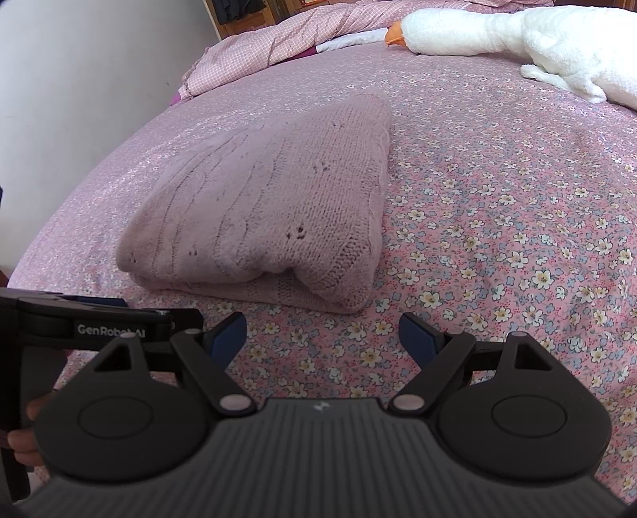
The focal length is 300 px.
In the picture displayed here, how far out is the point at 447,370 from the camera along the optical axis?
0.218 ft

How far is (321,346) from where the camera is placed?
0.166 meters

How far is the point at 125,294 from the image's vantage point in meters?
0.242

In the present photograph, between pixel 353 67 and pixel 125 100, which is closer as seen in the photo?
pixel 353 67

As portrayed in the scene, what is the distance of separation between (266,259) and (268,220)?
0.074 feet

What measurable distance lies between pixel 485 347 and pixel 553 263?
0.355ft

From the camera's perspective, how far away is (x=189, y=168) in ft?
0.808

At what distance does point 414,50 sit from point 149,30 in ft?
8.755

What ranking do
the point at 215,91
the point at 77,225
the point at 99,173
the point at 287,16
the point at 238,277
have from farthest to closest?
1. the point at 287,16
2. the point at 215,91
3. the point at 99,173
4. the point at 77,225
5. the point at 238,277

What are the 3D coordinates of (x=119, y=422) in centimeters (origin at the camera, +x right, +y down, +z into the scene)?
(-4.1, 3.6, 4.1)

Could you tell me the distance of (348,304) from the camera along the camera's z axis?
162 millimetres

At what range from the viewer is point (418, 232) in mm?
190

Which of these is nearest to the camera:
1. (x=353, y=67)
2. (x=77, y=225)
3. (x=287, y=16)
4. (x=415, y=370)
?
(x=415, y=370)

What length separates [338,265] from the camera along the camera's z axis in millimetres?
142

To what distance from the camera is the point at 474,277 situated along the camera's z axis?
0.515 feet

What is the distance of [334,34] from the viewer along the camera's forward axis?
0.928 metres

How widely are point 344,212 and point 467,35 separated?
57.6 cm

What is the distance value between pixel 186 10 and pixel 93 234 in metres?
3.382

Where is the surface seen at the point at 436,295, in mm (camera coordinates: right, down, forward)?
(65, 28, 160)

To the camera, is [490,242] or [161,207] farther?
[161,207]

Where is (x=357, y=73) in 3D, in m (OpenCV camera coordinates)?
(0.069, -0.351, 0.525)

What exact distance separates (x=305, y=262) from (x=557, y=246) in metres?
0.157

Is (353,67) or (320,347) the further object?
(353,67)
